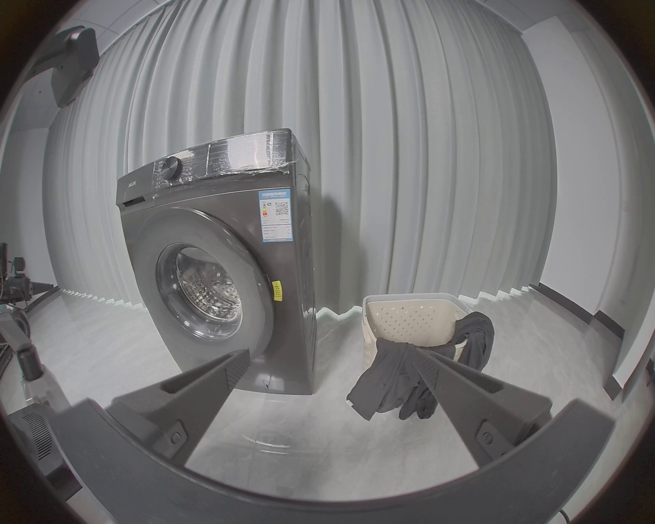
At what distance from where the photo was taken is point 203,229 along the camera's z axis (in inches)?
12.87

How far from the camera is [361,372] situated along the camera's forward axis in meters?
0.685

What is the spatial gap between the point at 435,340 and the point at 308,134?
3.671 ft

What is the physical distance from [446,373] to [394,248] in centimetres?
101.4

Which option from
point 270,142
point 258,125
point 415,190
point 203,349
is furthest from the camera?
point 415,190

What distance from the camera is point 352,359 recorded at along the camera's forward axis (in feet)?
2.492

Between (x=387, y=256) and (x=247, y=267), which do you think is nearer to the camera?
(x=247, y=267)

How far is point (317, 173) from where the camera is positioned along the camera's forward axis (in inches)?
33.45

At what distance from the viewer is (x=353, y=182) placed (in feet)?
2.812

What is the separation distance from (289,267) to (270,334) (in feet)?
0.561

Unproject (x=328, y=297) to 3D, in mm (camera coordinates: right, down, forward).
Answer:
(5, 224, 1089)

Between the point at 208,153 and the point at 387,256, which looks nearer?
the point at 208,153

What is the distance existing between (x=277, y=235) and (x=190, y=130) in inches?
38.85

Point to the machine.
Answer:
[217, 265]

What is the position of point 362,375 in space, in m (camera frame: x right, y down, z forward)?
(0.097, 0.316, 0.437)

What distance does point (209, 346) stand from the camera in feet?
1.486

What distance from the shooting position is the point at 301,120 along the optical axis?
2.301ft

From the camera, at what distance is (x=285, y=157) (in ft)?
1.027
